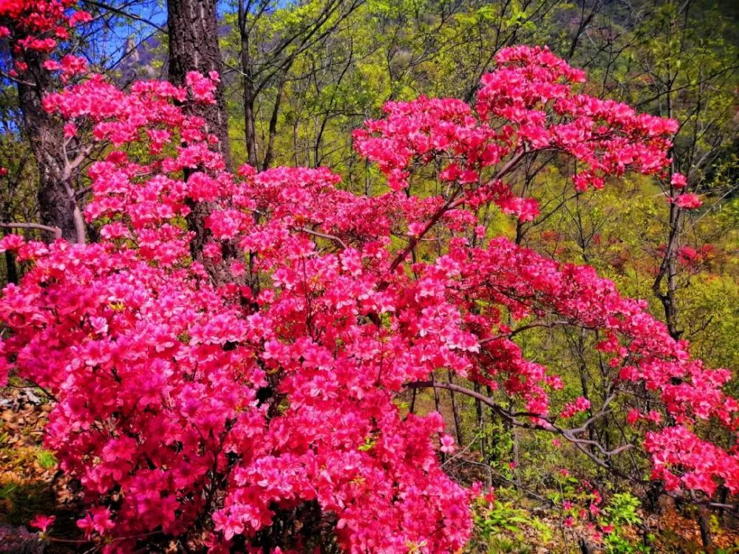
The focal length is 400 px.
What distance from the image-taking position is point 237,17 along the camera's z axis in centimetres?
848

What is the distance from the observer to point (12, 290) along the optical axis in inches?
92.7

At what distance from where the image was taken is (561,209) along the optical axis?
521 inches

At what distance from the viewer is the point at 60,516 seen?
408 cm

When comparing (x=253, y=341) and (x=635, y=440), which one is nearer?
(x=253, y=341)

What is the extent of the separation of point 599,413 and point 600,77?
1011 centimetres

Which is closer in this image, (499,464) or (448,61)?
(499,464)

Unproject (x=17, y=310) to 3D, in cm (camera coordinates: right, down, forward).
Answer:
(-203, 19, 230)

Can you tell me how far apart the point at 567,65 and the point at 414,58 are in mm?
7617

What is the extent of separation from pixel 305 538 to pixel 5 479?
361 cm

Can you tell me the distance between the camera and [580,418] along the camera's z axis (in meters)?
12.5

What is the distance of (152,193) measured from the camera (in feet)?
11.9

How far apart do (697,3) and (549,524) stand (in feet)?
37.6

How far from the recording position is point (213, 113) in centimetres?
464

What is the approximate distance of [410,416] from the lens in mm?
3578

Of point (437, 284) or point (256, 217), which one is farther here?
point (256, 217)

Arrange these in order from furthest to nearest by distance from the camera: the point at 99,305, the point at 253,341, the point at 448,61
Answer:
the point at 448,61 > the point at 253,341 > the point at 99,305

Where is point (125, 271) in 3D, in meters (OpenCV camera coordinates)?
(-2.01, -0.05, 3.29)

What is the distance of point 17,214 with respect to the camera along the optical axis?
1141 cm

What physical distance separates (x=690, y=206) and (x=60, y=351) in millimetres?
5761

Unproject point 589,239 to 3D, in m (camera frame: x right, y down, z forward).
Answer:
(6.41, -1.09, 11.63)

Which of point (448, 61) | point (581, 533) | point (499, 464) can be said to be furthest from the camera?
point (448, 61)

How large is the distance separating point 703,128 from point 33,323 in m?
12.7
